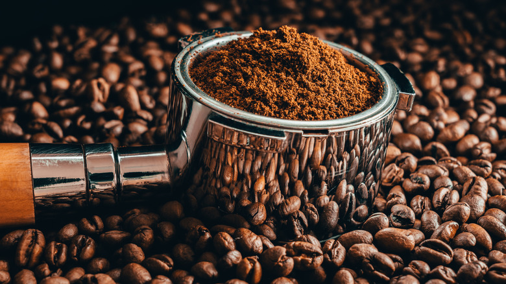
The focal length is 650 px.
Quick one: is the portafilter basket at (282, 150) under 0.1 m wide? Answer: Yep.
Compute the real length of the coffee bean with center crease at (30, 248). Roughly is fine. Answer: 0.01 m.
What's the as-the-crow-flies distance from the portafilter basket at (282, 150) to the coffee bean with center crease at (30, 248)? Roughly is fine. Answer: 0.08 m.
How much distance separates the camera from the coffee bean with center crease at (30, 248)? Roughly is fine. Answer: 0.19 m.
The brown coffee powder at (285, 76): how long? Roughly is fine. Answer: 0.06 m.
